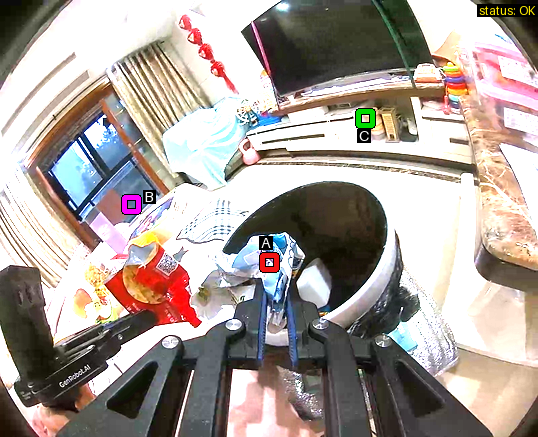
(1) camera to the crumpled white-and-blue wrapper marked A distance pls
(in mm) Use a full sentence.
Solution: From where the picture was taken, the crumpled white-and-blue wrapper marked A is about 107 mm away.
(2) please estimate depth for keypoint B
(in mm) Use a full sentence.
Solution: The estimated depth of keypoint B from the camera is 3300 mm.
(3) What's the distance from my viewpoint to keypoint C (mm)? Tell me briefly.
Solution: From the lens, keypoint C is about 980 mm away.
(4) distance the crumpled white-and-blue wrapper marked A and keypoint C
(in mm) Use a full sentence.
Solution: distance from the crumpled white-and-blue wrapper marked A to keypoint C is roughly 1217 mm
